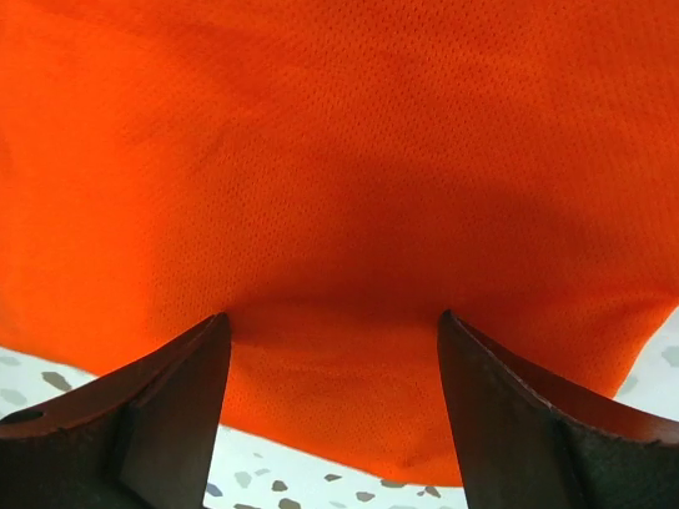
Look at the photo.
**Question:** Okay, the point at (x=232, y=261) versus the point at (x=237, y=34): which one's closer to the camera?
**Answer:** the point at (x=237, y=34)

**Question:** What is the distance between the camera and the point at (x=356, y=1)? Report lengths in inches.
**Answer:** approximately 4.3 in

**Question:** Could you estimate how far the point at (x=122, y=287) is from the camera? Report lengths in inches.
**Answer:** approximately 6.3 in

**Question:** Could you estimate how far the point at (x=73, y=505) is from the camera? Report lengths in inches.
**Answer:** approximately 2.4 in

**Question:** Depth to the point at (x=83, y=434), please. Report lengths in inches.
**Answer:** approximately 2.5 in

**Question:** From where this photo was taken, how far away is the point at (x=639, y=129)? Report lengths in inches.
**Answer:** approximately 4.3 in

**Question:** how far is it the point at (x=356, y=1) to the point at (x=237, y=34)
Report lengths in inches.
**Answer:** approximately 1.1 in

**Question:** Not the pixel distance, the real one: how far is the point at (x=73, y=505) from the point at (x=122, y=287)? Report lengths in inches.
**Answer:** approximately 4.2 in

